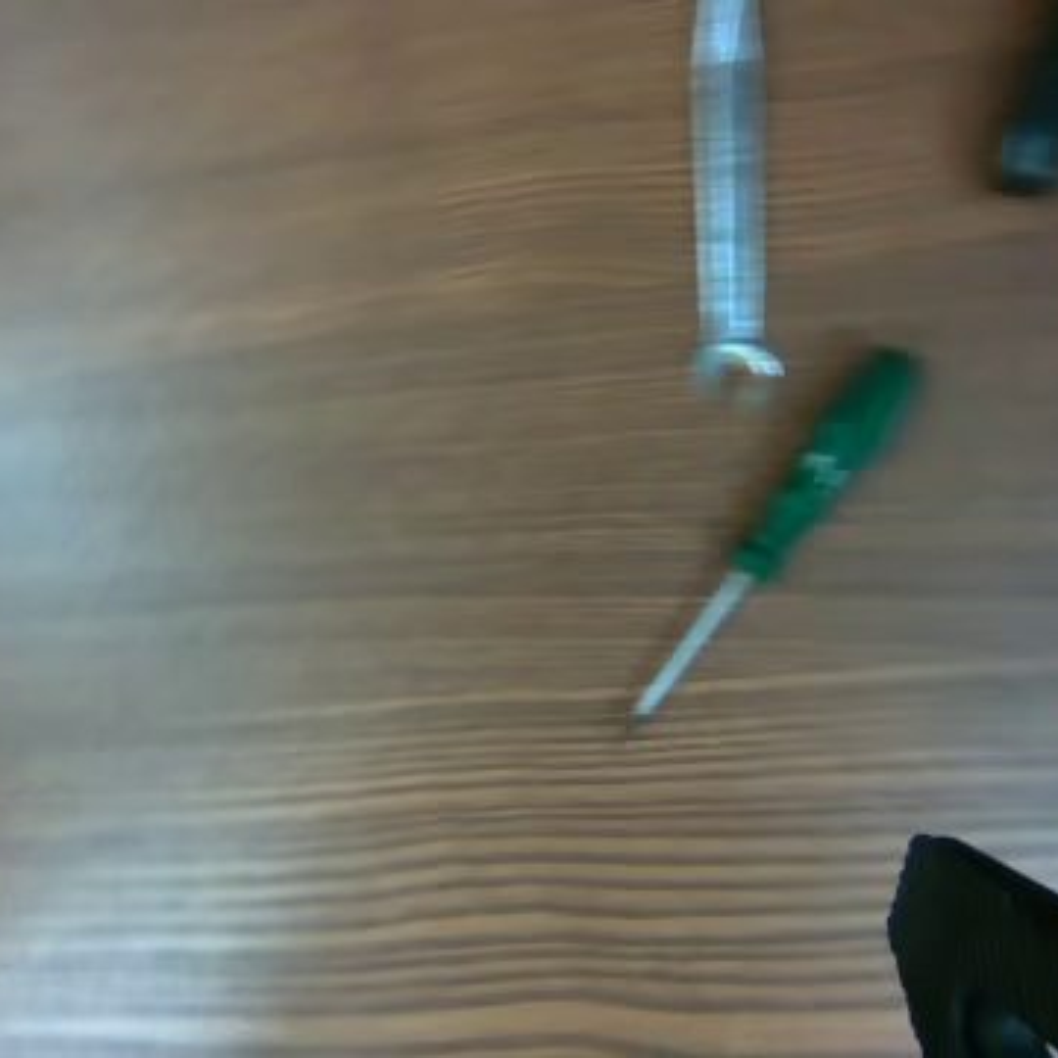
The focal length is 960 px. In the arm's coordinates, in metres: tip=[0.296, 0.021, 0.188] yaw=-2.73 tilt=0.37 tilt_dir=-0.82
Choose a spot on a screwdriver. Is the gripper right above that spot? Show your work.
Screwdriver: at (762, 551)
Going straight down, the gripper lands at: (514, 585)
Error right in the picture ≈ 0.070 m
Error up in the picture ≈ 0.014 m
Picture right, in the arm's axes = (cos(yaw), sin(yaw)) = (cos(-2.73), sin(-2.73)) = (-0.916, -0.400)
Picture up, in the arm's axes = (-sin(yaw), cos(yaw)) = (0.400, -0.916)
Move = error right × picture right + error up × picture up = 0.070 × (-0.916, -0.400) + 0.014 × (0.400, -0.916) = (-0.059, -0.041) m
Target = tip + move = (0.296, 0.021) + (-0.059, -0.041) = (0.237, -0.020) m
Length of the move = √((-0.059)² + (-0.041)²) = 0.072 m
Lined up (within 0.02 m)? 0.072 ≥ 0.02, so no
